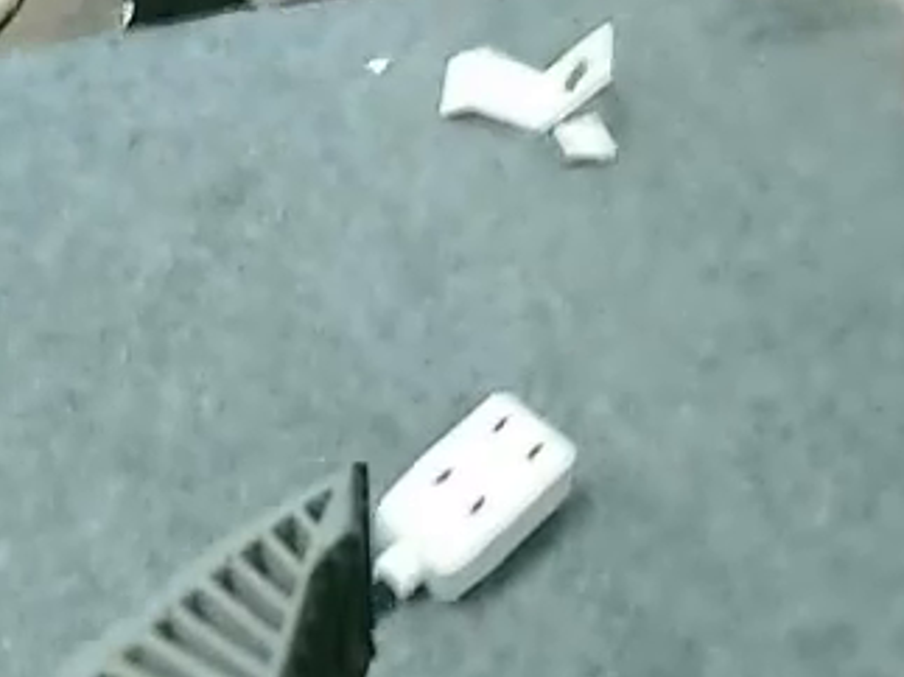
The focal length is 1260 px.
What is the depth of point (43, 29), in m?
0.873
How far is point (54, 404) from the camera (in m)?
0.344
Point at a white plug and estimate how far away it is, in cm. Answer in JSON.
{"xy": [463, 507], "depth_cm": 31.7}
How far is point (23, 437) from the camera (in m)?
0.335
